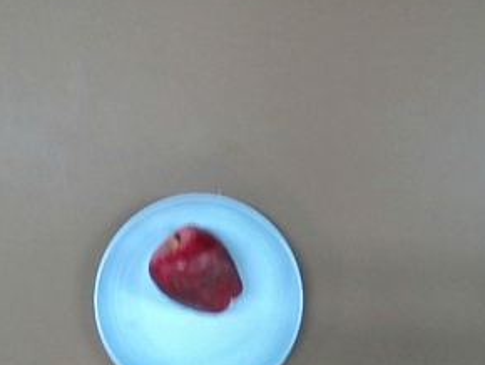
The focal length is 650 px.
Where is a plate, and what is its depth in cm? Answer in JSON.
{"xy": [189, 357], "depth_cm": 64.1}
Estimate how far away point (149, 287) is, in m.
0.641
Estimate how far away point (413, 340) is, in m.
0.645
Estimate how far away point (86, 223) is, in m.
0.648
